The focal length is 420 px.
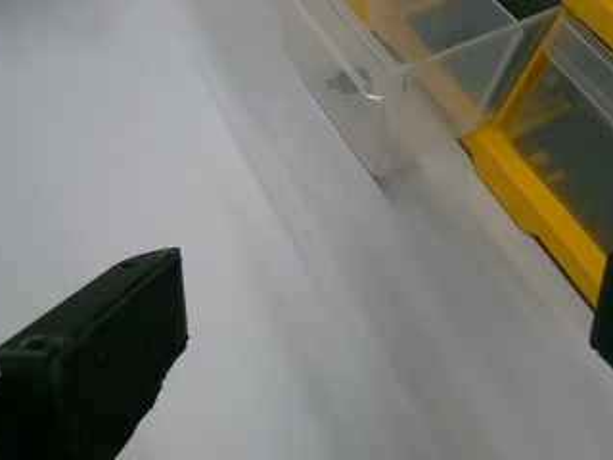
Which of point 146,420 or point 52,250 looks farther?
point 52,250

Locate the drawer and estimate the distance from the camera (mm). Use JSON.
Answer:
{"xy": [401, 91], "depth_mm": 170}

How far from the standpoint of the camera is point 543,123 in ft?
0.704

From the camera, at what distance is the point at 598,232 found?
8.13 inches

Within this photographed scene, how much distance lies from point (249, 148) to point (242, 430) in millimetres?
160

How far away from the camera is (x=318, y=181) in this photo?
0.255m

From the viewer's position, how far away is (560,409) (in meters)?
0.194

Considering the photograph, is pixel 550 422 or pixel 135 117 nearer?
pixel 550 422

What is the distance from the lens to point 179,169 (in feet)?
0.848

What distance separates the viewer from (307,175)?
0.257m

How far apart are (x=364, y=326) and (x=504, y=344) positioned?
74mm

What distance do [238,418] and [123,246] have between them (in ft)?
0.364

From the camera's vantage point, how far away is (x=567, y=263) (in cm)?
21.6

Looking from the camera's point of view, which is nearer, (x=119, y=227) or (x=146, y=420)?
(x=146, y=420)

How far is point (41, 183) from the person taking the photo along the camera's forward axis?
0.834 ft

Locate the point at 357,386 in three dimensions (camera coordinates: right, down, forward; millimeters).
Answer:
(25, 76, 201)

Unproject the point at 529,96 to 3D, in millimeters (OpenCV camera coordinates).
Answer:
(122, -73, 216)

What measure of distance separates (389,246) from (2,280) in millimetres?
203
